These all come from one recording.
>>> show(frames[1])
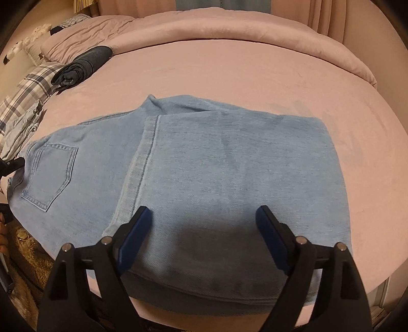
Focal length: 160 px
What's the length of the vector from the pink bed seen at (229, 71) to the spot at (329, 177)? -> 25.2 centimeters
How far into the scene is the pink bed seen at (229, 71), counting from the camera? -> 26.1 centimeters
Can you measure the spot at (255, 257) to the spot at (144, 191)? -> 10.6 centimeters
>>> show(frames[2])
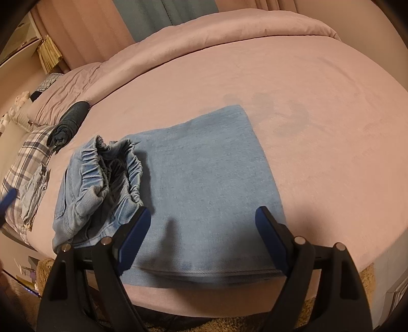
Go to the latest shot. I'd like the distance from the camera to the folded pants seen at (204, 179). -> 15.6 centimeters
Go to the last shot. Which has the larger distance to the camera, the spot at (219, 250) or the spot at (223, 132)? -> the spot at (223, 132)
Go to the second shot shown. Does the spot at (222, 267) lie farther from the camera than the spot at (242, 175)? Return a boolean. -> false
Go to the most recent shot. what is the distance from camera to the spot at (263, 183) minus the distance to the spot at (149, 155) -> -5.5 centimeters
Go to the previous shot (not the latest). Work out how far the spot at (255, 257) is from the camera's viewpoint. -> 9.6 centimeters
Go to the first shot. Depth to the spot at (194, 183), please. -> 13.0 centimeters
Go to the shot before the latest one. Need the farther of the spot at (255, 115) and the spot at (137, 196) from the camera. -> the spot at (255, 115)
